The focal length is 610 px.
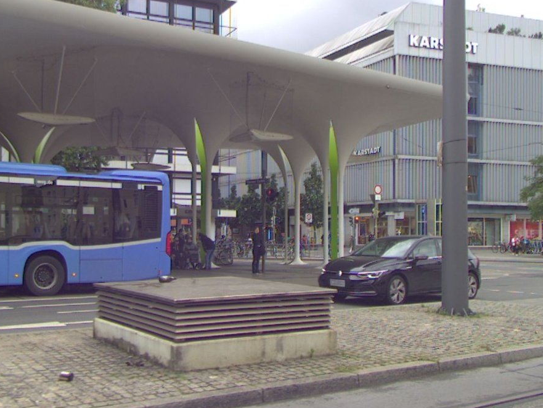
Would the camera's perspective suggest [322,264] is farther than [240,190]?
No

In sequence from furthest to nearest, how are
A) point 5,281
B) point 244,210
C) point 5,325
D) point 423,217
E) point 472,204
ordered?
1. point 244,210
2. point 472,204
3. point 423,217
4. point 5,281
5. point 5,325

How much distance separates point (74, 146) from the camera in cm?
3920

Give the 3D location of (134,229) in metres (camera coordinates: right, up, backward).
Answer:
(-3.54, -0.62, -15.29)

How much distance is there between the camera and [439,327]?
8.43 meters

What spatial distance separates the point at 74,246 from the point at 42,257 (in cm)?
80

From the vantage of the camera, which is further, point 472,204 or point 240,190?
point 240,190

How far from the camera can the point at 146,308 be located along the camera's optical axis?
6.11 meters

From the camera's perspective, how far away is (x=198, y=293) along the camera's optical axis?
580 cm

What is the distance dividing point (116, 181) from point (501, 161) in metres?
56.5

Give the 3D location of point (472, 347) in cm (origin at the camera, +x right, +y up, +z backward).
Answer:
(222, -155, -717)

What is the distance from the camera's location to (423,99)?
24104 mm

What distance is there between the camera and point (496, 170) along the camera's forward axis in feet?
211

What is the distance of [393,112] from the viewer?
2644 centimetres

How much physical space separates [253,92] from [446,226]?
14.8 m

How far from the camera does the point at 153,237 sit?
1545 cm

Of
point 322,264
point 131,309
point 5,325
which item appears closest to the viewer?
point 131,309

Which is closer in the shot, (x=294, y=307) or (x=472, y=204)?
(x=294, y=307)

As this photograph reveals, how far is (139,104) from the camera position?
25.5 metres

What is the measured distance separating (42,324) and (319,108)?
1819 cm

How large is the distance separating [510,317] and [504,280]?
10352 mm

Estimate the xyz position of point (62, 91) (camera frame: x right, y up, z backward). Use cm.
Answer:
(-795, 414, -2234)

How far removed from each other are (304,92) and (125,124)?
11836 mm
